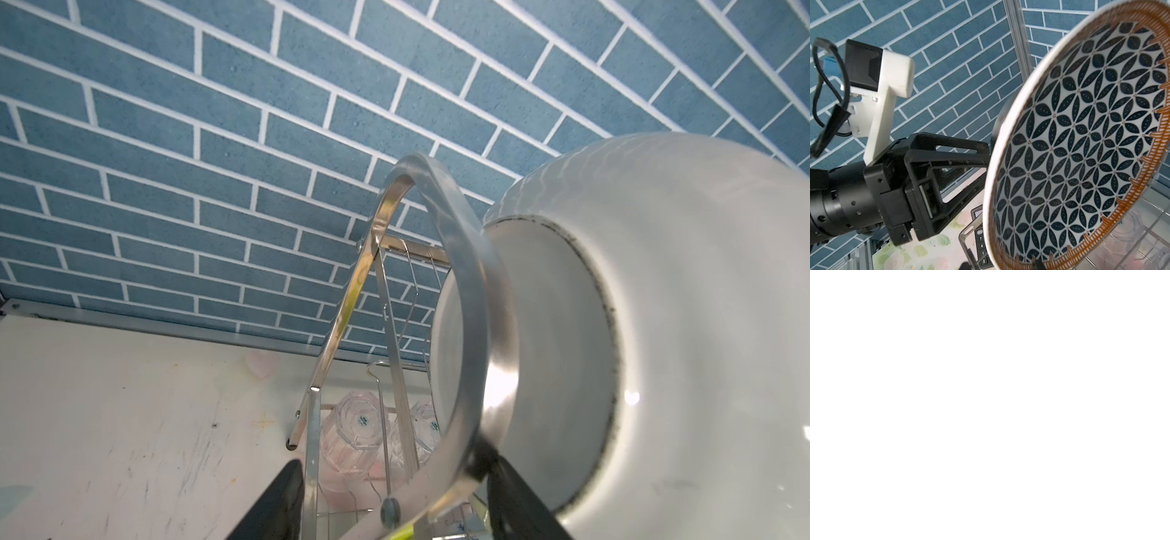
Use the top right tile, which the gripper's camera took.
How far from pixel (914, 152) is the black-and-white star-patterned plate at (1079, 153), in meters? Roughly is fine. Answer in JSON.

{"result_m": 0.15}

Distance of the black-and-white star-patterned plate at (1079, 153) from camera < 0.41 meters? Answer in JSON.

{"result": true}

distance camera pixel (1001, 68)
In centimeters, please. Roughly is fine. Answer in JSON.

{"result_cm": 66}

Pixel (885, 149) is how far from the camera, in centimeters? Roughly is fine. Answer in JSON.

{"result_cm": 18}

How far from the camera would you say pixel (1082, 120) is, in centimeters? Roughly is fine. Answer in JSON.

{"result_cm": 17}

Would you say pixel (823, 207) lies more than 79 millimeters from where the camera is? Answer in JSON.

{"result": true}

